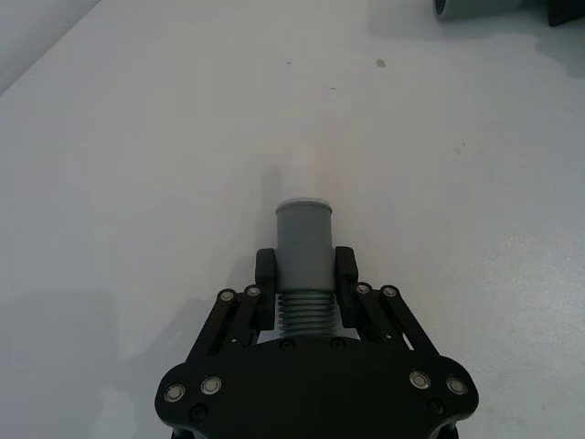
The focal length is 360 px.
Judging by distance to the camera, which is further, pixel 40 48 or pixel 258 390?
pixel 40 48

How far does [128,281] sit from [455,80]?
0.626 ft

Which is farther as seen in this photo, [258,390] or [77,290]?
[77,290]

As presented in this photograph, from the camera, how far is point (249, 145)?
0.19 meters

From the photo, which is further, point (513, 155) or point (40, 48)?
point (40, 48)

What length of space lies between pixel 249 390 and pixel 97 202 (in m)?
0.14

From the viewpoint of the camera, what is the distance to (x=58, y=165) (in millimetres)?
199

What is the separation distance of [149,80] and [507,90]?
0.635 ft

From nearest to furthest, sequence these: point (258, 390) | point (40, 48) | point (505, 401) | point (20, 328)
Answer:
point (258, 390) < point (505, 401) < point (20, 328) < point (40, 48)

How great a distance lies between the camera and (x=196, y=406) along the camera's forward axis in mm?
89

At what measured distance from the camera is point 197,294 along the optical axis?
168mm

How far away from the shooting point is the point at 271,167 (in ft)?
0.60

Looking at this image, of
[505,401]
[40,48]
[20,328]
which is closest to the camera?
[505,401]

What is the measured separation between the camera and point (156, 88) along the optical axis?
8.16 inches

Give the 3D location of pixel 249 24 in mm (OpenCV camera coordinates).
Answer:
(-26, -112, 212)

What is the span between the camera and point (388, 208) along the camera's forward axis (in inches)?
6.60

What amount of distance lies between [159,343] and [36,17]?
0.739 ft

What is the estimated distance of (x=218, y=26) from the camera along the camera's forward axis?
215 mm

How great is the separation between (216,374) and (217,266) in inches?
3.10

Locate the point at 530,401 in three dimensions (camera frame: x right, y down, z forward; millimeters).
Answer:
(91, 72, 137)

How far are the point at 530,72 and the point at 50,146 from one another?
25.9 cm

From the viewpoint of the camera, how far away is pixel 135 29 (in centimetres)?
22.5

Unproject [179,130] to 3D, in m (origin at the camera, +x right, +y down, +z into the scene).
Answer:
(-0.062, -0.046, 0.196)
